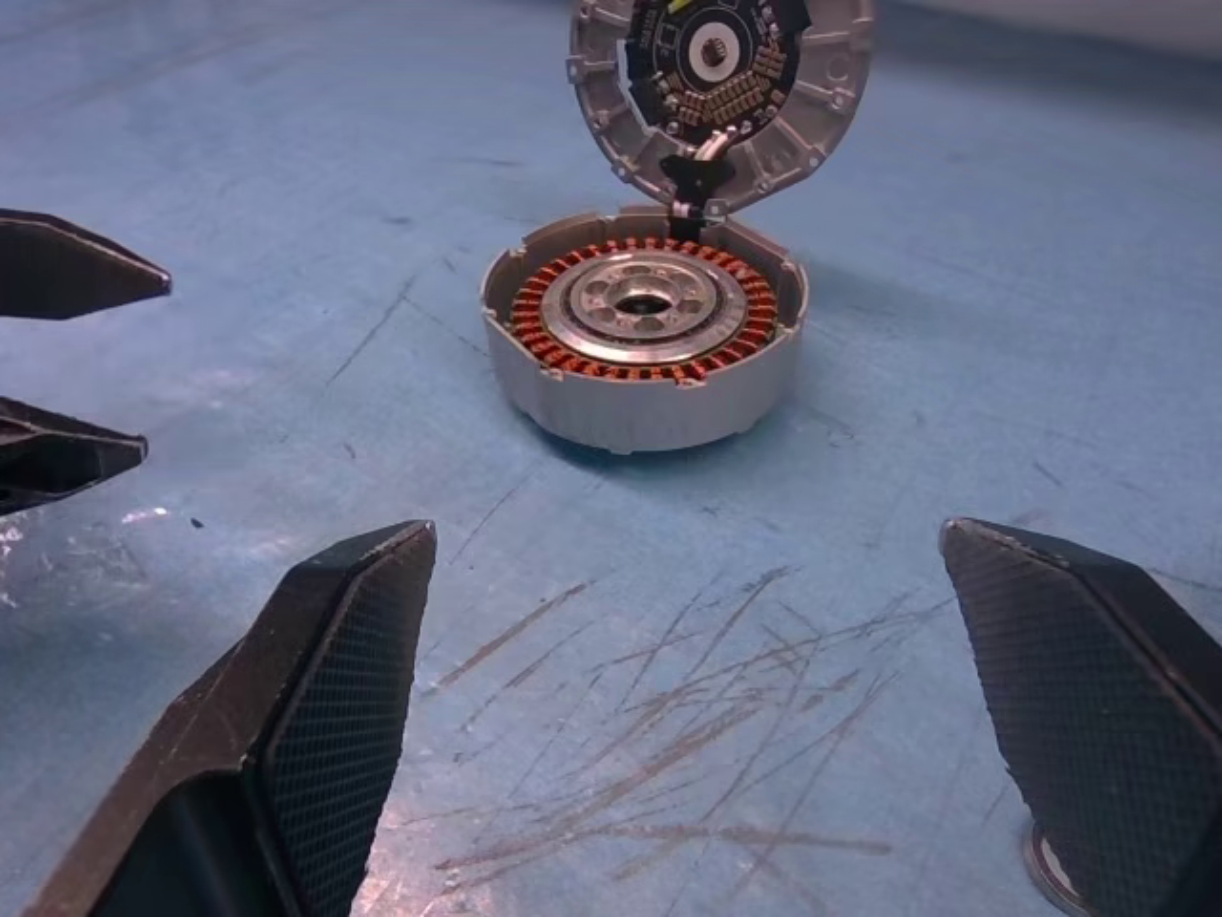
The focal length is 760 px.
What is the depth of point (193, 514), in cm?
20.9
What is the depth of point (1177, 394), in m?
0.231
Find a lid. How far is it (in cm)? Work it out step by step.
Pixel: (669, 75)
Edges: (581, 107), (854, 107)
Span in the image = 854 − 581 = 273 px
Real span ≈ 8.6 cm
Distance from the camera = focal length × real span ÷ span in the image = 760 × 8.6 ÷ 273 = 23.9 cm
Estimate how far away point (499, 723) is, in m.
0.167
